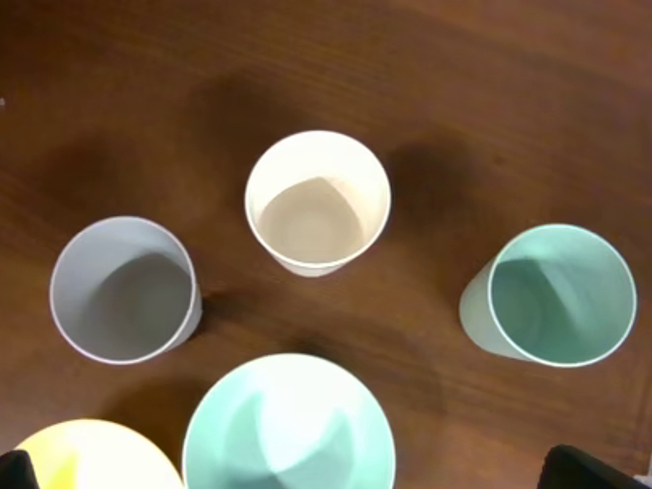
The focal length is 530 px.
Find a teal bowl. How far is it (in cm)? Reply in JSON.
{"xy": [289, 460], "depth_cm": 33.9}
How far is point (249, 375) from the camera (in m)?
0.319
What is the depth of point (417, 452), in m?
0.342
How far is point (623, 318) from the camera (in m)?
0.277
